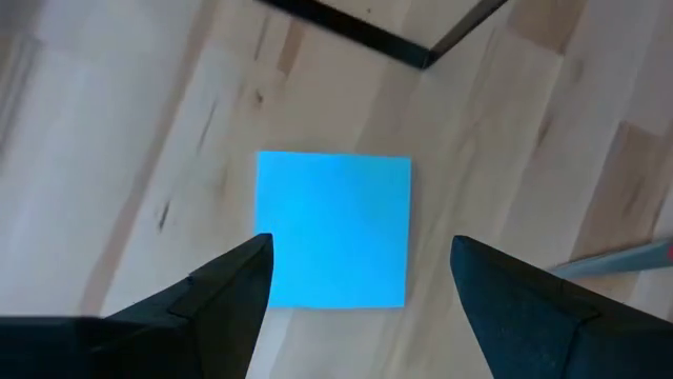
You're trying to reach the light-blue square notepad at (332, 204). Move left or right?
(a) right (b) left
b
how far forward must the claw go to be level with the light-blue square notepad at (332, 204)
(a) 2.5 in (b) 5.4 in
a
